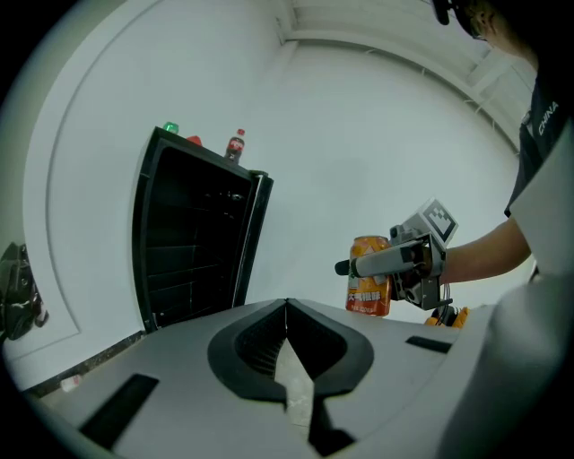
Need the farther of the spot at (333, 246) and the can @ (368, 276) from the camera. The spot at (333, 246) is more distant.
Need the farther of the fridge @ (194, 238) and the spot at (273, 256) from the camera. The spot at (273, 256) is more distant.
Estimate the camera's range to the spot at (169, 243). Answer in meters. About 0.51 m from the camera.
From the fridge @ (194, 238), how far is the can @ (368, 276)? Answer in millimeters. That's roughly 765 mm.
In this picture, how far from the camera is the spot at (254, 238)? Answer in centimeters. 53 cm from the camera.
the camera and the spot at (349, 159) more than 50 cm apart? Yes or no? yes
